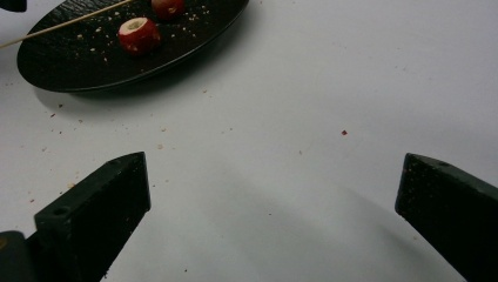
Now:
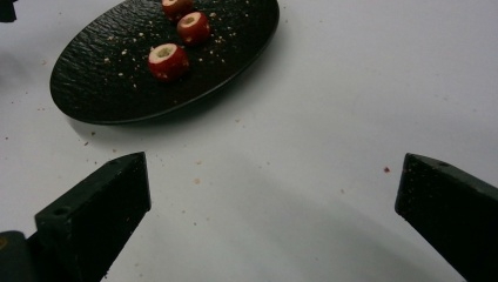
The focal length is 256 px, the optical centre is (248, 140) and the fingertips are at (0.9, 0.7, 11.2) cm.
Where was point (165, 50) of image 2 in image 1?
[136, 24]
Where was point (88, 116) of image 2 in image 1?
[53, 85]
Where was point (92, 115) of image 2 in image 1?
[57, 84]
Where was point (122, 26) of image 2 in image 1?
[98, 5]
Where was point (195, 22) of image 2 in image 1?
out of view
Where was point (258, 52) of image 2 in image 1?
[228, 24]
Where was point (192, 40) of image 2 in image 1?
[165, 15]
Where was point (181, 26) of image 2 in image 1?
[155, 1]
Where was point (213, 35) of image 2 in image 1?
[187, 14]
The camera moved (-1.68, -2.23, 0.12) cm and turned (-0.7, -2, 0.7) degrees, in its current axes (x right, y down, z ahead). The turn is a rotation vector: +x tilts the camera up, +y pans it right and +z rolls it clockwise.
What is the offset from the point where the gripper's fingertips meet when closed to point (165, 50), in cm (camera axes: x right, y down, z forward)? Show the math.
In image 1: (136, 24)
Lens distortion: small
Without the rotation = (136, 24) rotated by (0.7, 2, -0.7) degrees = (144, 23)
Parallax in y = 23 − 50 = -27 px
Pixels from centre = 23 − 140 = -117 px
Depth = (focal length × move down − pixels from centre × move ahead) / parallax = (256 × (-2.23) − (-117) × 0.12) / (-27) = (-570.88 − (-14.04)) / (-27) = -556.84 / (-27) = 20.6 cm
Right of the camera = (x − centre x) × depth / focal length = (165 − 248) × 20.6 / 256 = -6.7 cm
Down from the camera = (y − centre y) × depth / focal length = (50 − 140) × 20.6 / 256 = -7.2 cm
From the fingertips = (right, down, depth) − fingertips = (-6.7, -7.2, 20.6) − (0.9, 0.7, 11.2) = (-7.6, -7.9, 9.4) cm
Between the fingers? no
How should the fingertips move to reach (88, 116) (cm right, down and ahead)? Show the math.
In image 1: (53, 85)
Lens distortion: small
Without the rotation = (53, 85) rotated by (0.7, 2, -0.7) degrees = (66, 85)
Parallax in y = 85 − 116 = -31 px
Pixels from centre = 85 − 140 = -55 px
Depth = (focal length × move down − pixels from centre × move ahead) / parallax = (256 × (-2.23) − (-55) × 0.12) / (-31) = (-570.88 − (-6.6)) / (-31) = -564.28 / (-31) = 18.2 cm
Right of the camera = (x − centre x) × depth / focal length = (88 − 248) × 18.2 / 256 = -11.4 cm
Down from the camera = (y − centre y) × depth / focal length = (116 − 140) × 18.2 / 256 = -1.7 cm
From the fingertips = (right, down, depth) − fingertips = (-11.4, -1.7, 18.2) − (0.9, 0.7, 11.2) = (-12.3, -2.4, 7.0) cm
Between the fingers? no
